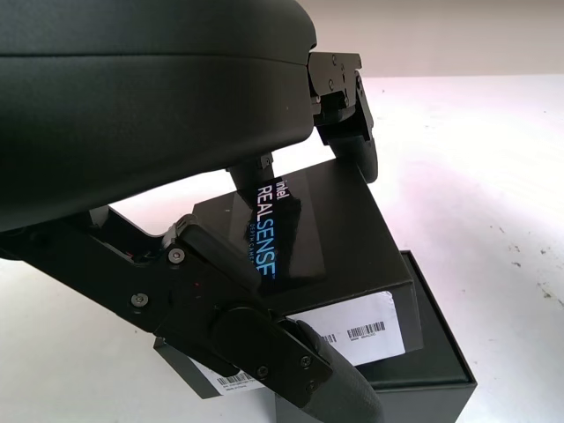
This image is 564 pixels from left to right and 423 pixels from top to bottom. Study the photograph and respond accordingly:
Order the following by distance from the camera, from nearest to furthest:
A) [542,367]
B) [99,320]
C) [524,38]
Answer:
[542,367] < [99,320] < [524,38]

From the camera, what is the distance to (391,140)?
360mm

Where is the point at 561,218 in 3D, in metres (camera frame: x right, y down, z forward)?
(0.205, 0.007, 0.250)

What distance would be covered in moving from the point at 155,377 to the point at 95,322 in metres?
0.062

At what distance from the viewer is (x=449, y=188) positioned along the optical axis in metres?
0.290

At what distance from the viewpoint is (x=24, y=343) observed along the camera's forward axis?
0.700ft

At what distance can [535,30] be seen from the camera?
443 millimetres

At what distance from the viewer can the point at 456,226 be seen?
25.5 centimetres

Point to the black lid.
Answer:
(308, 239)

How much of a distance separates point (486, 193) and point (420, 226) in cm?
7.1

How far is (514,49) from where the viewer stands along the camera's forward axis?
0.457 meters

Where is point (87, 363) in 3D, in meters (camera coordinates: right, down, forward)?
(-0.112, 0.090, 0.199)

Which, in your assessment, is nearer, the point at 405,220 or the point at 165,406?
the point at 165,406

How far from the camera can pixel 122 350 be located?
0.202 m

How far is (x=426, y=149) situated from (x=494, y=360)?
21.6cm

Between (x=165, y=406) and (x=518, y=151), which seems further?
(x=518, y=151)

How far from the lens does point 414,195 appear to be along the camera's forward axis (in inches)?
11.33

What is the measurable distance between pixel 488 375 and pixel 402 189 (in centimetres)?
15.8
